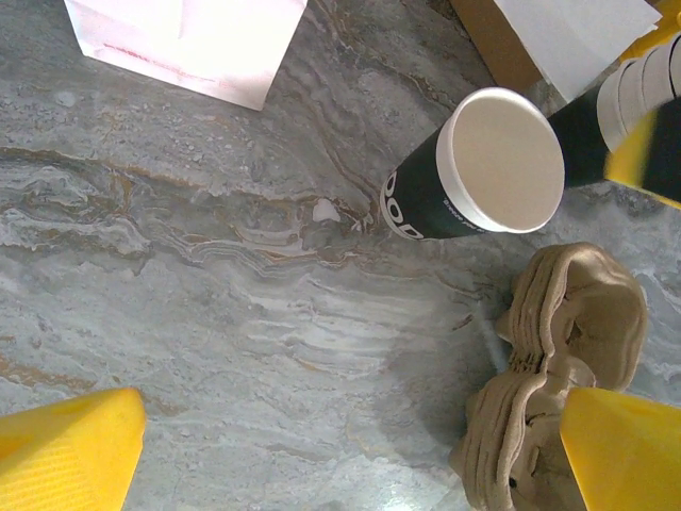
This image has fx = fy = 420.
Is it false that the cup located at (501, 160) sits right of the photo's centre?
No.
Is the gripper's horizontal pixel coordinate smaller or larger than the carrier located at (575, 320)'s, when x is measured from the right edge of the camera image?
Larger.
